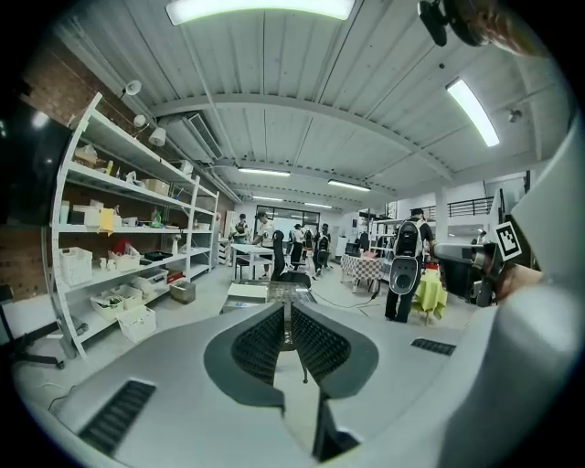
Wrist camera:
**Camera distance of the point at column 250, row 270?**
2.29 m

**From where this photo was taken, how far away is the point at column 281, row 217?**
5.36 m

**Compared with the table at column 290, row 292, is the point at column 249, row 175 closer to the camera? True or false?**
False

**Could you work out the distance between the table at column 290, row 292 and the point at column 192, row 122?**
2.54 m

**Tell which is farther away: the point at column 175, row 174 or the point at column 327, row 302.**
The point at column 327, row 302

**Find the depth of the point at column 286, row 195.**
5.19 m

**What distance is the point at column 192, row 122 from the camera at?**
1.42 m

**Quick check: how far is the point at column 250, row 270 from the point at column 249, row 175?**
3.14 m

